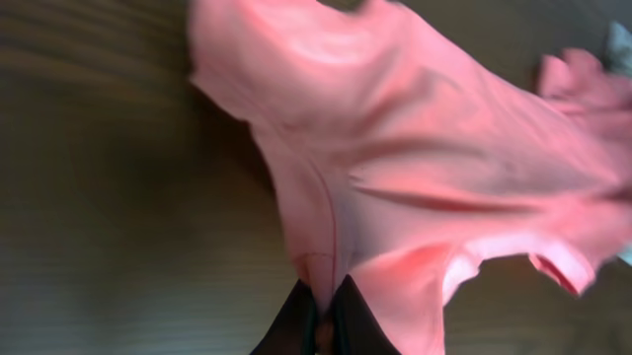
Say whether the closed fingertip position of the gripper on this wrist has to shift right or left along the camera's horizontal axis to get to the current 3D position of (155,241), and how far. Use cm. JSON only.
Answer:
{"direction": "left", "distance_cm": 9.2}

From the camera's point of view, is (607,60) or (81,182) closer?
(81,182)

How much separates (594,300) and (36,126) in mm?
517

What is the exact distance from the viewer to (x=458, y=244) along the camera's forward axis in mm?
273

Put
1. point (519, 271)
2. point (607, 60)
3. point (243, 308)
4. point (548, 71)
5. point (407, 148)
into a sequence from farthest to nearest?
1. point (607, 60)
2. point (548, 71)
3. point (519, 271)
4. point (407, 148)
5. point (243, 308)

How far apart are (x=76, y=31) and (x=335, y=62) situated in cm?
17.1

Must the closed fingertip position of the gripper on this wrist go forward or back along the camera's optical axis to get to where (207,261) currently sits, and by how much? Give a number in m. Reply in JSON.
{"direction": "forward", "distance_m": 0.095}

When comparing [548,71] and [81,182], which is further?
[548,71]

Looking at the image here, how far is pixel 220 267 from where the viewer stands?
19.3cm

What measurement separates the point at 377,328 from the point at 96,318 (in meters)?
0.167

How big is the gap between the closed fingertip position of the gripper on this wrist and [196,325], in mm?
122

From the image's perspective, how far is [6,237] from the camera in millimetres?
154

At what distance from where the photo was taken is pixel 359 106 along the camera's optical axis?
25.9 centimetres

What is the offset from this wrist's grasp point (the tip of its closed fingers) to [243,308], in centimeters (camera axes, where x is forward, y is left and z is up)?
(10.0, 4.5, -4.5)

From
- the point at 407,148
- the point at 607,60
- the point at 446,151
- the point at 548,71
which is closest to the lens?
the point at 407,148

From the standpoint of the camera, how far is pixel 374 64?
0.271m

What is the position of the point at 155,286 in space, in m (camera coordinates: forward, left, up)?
(0.177, 0.091, -0.060)

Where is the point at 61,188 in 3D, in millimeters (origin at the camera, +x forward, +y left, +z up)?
(166, 135, -5)

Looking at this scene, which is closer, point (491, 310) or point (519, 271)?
point (491, 310)

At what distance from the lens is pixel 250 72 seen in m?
0.230

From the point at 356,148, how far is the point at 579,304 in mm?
312

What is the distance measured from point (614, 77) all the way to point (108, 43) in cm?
58.4

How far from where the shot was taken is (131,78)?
0.190 metres

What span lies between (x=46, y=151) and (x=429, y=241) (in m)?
0.257

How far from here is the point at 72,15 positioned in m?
0.183

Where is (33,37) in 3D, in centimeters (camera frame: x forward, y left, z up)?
(17.3, 15.5, 7.6)

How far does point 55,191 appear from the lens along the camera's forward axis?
165mm
